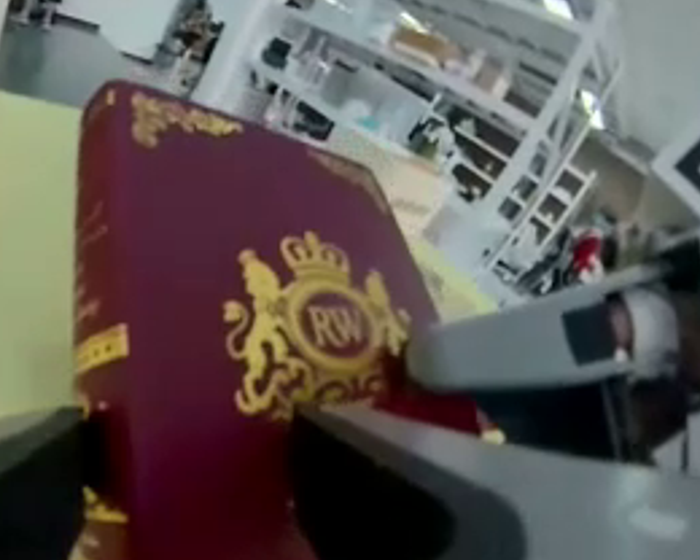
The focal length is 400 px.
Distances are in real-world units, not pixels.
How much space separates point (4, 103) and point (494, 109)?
1751mm

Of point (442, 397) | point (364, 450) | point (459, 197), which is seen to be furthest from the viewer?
point (459, 197)

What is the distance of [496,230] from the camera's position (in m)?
1.964

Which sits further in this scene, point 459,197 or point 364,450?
point 459,197

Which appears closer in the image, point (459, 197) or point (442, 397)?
point (442, 397)

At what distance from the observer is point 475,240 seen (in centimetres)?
192.2

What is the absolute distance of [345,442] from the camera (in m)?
0.074

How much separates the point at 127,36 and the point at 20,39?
2454mm

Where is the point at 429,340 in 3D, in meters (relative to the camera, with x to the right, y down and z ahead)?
(0.032, 0.024, 0.173)

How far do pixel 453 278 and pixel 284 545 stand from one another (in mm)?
694

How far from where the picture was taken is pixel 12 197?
22.8 cm

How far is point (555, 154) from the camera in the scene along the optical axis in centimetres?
189.6

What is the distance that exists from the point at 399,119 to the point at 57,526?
238.0cm

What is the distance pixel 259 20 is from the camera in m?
2.386

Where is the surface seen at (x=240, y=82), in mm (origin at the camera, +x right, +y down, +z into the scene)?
(-708, -1425, 2641)

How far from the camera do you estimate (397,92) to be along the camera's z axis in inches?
88.34

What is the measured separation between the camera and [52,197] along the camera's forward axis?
0.854ft

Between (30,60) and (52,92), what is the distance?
701 millimetres

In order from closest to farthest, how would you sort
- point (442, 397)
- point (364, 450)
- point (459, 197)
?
1. point (364, 450)
2. point (442, 397)
3. point (459, 197)

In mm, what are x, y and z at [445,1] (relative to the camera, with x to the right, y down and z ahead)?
(620, -1438, 1998)

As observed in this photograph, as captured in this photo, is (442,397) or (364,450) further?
(442,397)

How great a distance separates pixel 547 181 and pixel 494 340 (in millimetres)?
2166

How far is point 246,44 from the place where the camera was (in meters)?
2.457
